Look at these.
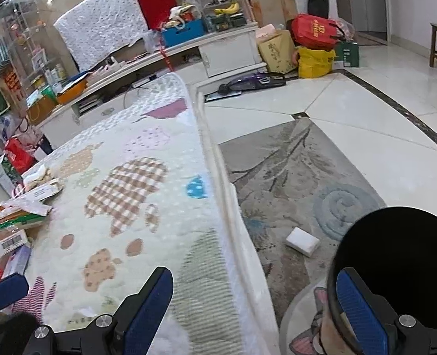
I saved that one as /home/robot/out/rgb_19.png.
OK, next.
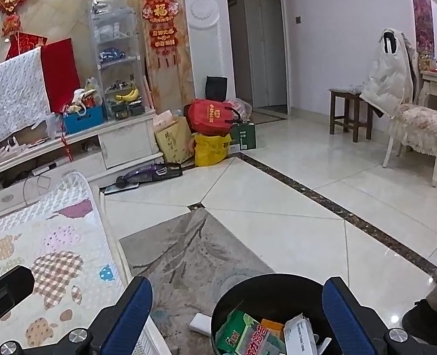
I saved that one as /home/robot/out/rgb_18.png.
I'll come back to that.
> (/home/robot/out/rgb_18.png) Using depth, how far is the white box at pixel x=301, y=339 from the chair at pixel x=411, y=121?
1695 mm
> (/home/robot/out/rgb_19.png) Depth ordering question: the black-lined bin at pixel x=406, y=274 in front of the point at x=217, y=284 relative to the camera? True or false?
False
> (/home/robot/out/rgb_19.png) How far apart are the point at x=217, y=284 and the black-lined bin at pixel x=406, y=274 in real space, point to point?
304 mm
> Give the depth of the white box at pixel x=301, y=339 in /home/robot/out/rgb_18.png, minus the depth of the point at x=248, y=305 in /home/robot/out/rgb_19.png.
203 mm
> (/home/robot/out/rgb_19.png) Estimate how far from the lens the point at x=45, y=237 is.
293 mm
